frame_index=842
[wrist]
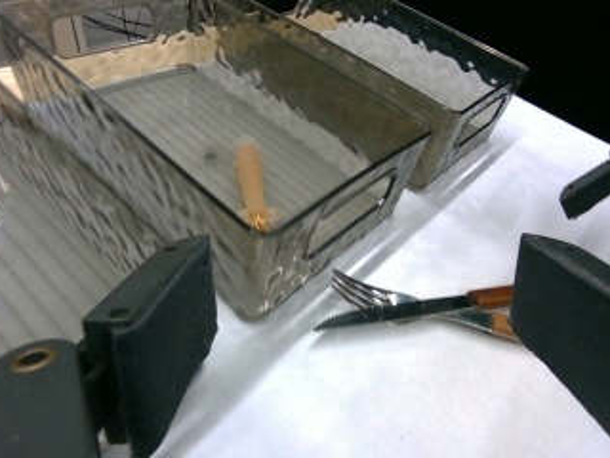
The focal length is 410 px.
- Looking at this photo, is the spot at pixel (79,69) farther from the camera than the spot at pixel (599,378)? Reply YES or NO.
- YES
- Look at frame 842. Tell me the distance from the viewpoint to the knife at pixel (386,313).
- approx. 24.3 cm
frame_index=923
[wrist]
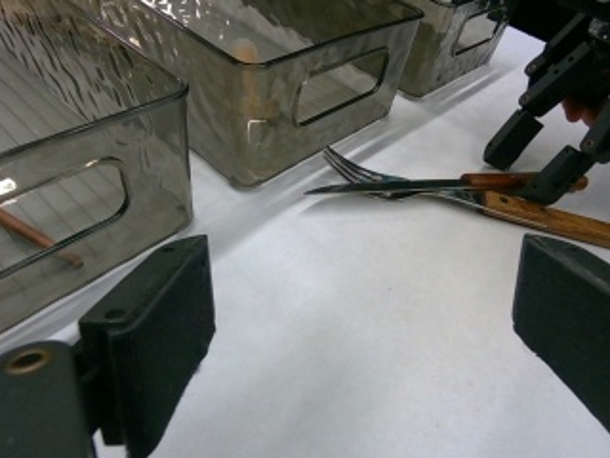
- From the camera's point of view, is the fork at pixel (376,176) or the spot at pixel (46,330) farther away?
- the fork at pixel (376,176)
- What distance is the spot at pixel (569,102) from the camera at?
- approx. 26.9 cm
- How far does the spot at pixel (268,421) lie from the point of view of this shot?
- approx. 15.6 cm
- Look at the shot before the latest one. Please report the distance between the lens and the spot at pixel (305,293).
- approx. 25.3 cm
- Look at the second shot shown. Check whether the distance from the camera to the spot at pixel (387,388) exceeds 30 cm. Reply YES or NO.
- NO
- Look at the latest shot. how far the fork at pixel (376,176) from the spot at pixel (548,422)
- approx. 15.9 cm
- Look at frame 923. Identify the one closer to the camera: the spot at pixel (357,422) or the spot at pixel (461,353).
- the spot at pixel (357,422)
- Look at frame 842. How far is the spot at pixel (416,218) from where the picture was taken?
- approx. 31.6 cm
